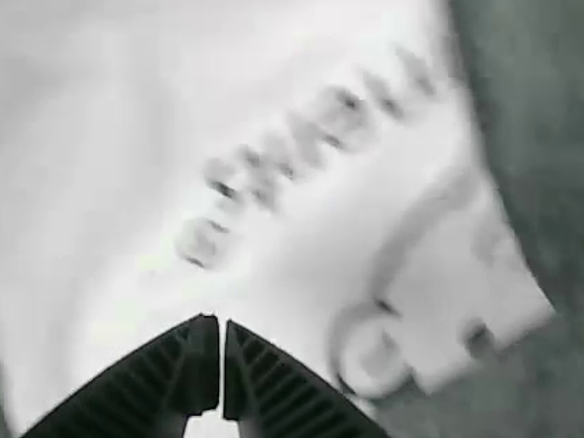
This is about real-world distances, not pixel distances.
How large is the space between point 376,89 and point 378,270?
0.175 ft

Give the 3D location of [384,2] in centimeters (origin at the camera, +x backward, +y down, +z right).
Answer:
(-16.2, -5.5, 2.3)

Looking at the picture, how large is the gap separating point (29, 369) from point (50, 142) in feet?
0.241

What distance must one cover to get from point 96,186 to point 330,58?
7.3cm

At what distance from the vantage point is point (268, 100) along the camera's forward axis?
0.169m

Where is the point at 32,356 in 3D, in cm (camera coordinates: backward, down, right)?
(-19.0, 4.3, -8.0)

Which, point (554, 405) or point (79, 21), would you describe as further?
point (554, 405)

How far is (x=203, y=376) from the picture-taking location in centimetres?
11.9

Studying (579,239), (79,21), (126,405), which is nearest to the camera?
(126,405)

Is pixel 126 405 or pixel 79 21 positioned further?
pixel 79 21

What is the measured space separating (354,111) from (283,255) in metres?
0.046

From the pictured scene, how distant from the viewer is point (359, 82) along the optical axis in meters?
0.169

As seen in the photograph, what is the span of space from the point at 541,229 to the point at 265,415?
4.67 inches

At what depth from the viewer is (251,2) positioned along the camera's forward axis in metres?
0.160

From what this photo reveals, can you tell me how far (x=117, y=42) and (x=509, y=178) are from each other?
0.373 feet

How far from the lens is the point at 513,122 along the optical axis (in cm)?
17.5

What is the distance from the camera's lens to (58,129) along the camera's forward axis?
0.552 ft

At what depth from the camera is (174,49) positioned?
0.534 feet

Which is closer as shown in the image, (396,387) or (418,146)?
(418,146)

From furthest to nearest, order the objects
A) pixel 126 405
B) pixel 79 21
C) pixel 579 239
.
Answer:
pixel 579 239
pixel 79 21
pixel 126 405

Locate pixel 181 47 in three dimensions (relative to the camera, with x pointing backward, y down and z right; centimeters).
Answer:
(-16.3, -4.5, -2.9)

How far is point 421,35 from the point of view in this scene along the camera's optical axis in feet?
0.543

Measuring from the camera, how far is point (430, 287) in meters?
0.190
